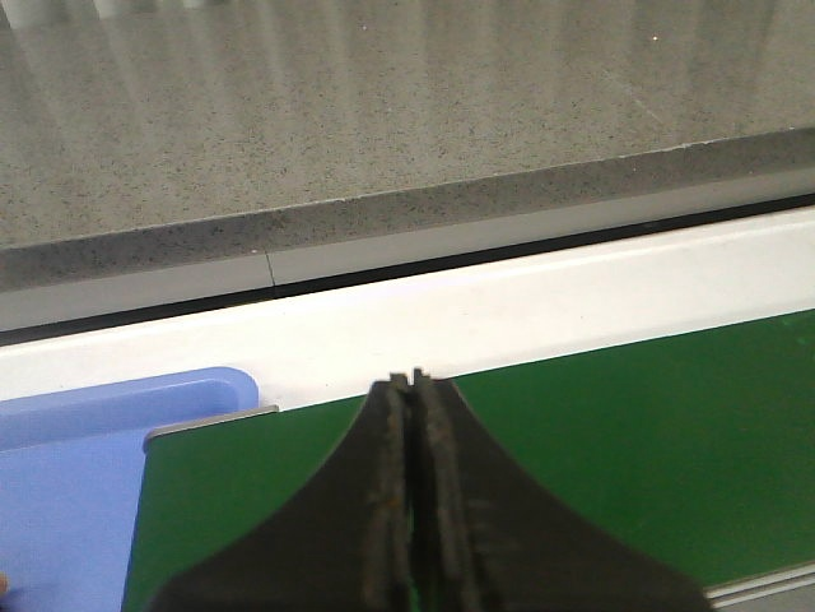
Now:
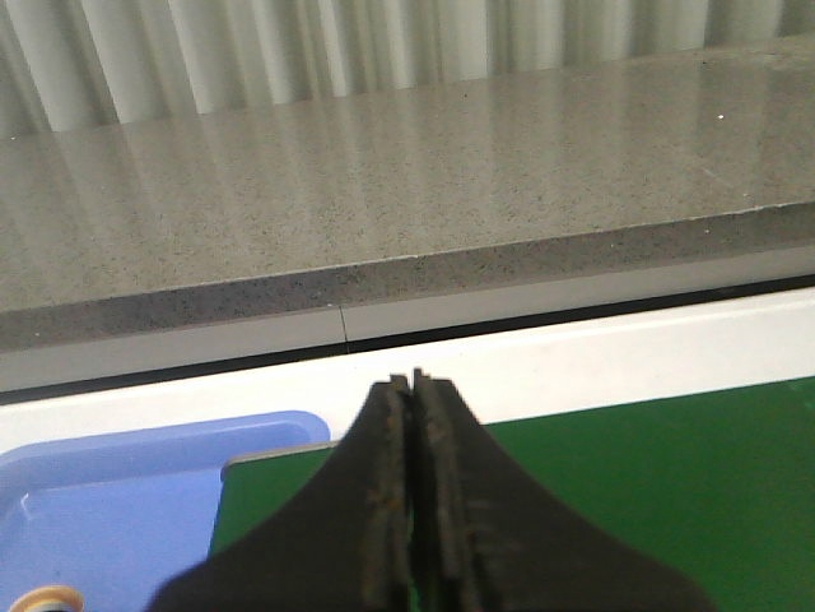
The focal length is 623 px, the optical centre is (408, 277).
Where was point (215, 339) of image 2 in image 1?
[132, 287]
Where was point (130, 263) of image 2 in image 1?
[29, 207]
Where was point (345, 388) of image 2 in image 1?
[274, 338]
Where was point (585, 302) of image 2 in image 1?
[514, 240]
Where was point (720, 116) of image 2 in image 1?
[654, 38]
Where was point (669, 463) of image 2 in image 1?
[586, 419]
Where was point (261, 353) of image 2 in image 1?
[184, 299]
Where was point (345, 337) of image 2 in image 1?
[272, 281]
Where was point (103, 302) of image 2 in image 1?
[2, 254]
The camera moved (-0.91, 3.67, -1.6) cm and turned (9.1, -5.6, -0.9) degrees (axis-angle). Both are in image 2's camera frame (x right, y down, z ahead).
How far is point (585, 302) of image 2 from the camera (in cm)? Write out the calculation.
Same point in image 1: (514, 240)
Lens distortion: small
Without the rotation = (514, 240) rotated by (-9.1, 5.6, 0.9) degrees = (578, 342)
Parallax in y = 342 − 302 = 40 px
Pixels from centre = 342 − 277 = 65 px
Depth = (focal length × move down − pixels from centre × move ahead) / parallax = (623 × 3.67 − 65 × (-1.6)) / 40 = (2286.41 − (-104)) / 40 = 2390.41 / 40 = 59.8 cm
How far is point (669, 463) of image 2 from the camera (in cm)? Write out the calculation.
Same point in image 1: (586, 419)
Lens distortion: small
Without the rotation = (586, 419) rotated by (-9.1, 5.6, 0.9) degrees = (662, 539)
Parallax in y = 539 − 463 = 76 px
Pixels from centre = 539 − 277 = 262 px
Depth = (focal length × move down − pixels from centre × move ahead) / parallax = (623 × 3.67 − 262 × (-1.6)) / 76 = (2286.41 − (-419.2)) / 76 = 2705.61 / 76 = 35.6 cm
